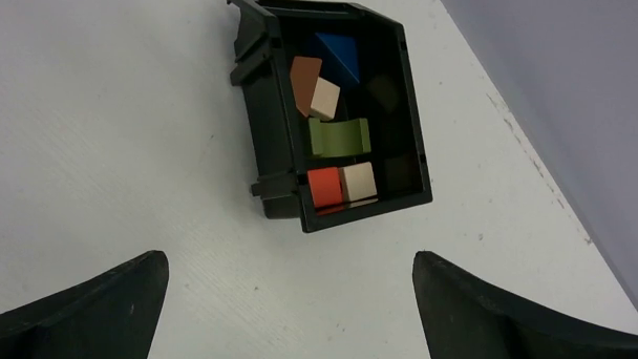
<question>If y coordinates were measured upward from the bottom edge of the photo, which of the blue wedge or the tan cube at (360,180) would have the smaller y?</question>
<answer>the tan cube</answer>
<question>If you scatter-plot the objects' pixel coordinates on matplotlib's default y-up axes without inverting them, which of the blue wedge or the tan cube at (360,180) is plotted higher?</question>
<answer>the tan cube</answer>
